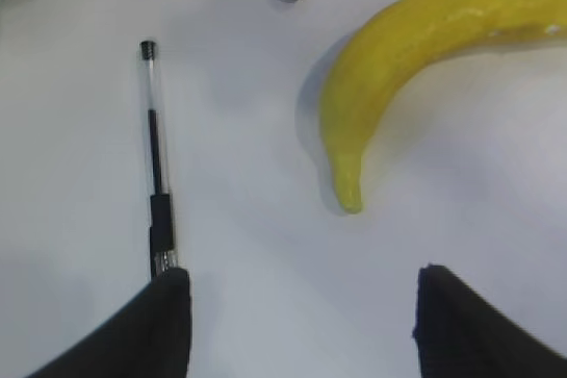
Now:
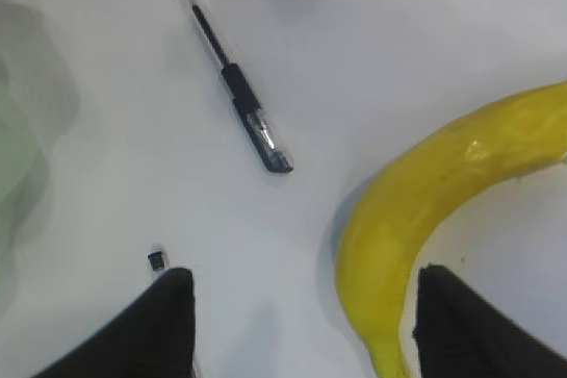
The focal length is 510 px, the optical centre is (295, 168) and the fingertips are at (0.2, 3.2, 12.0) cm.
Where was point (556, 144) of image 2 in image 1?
[546, 14]
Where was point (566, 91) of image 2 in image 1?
out of view
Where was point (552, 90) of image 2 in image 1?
out of view
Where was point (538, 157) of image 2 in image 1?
[528, 22]
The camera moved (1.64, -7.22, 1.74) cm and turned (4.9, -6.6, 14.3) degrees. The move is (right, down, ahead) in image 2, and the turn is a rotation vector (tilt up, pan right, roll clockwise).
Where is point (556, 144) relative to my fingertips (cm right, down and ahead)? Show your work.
Same point in image 1: (546, 14)
Lens distortion: small
With the camera's turn undone = (546, 14) rotated by (-4.9, 6.6, -14.3) degrees = (571, -14)
Disparity in y = -14 − 144 = -158 px
Pixels from centre = -14 − 168 = -182 px
Depth = (focal length × move down − pixels from centre × move ahead) / disparity = (510 × (-7.22) − (-182) × 1.74) / (-158) = (-3682.2 − (-316.68)) / (-158) = -3365.52 / (-158) = 21.3 cm
Right of the camera = (x − centre x) × depth / focal length = (556 − 295) × 21.3 / 510 = 10.9 cm
Down from the camera = (y − centre y) × depth / focal length = (144 − 168) × 21.3 / 510 = -1.0 cm
Offset = (right, down, depth) − fingertips = (10.9, -1.0, 21.3) − (0.2, 3.2, 12.0) = (10.7, -4.2, 9.3) cm
Between the fingers? no
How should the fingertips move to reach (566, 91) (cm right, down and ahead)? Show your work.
Same point in image 1: out of view, so can't triangulate
Depth ≈ 22.2 cm
Right of the camera = (x − centre x) × depth / focal length = (566 − 295) × 22.2 / 510 = 11.8 cm
Down from the camera = (y − centre y) × depth / focal length = (91 − 168) × 22.2 / 510 = -3.4 cm
Offset = (right, down, depth) − fingertips = (11.8, -3.4, 22.2) − (0.2, 3.2, 12.0) = (11.6, -6.6, 10.2) cm
Between the fingers? no
